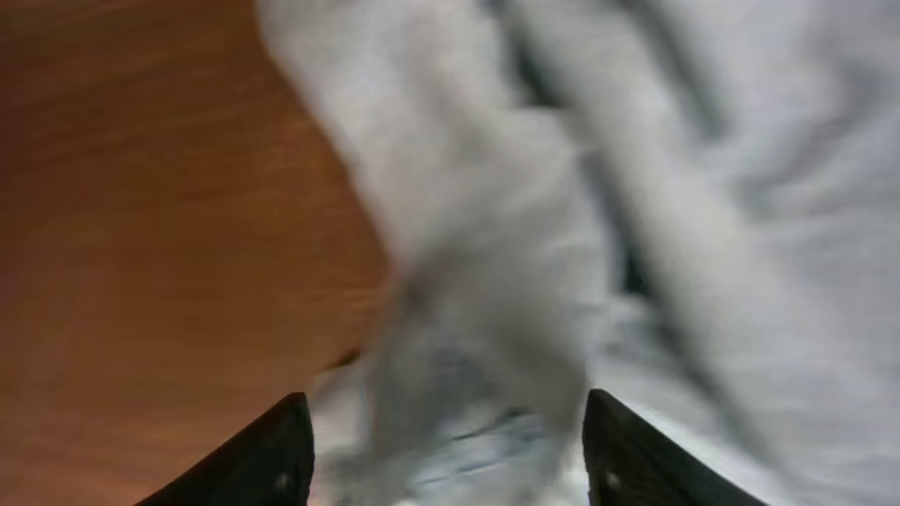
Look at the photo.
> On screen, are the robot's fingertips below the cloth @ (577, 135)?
yes
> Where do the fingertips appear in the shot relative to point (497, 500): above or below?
above
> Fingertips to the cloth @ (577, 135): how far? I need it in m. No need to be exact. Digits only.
0.07
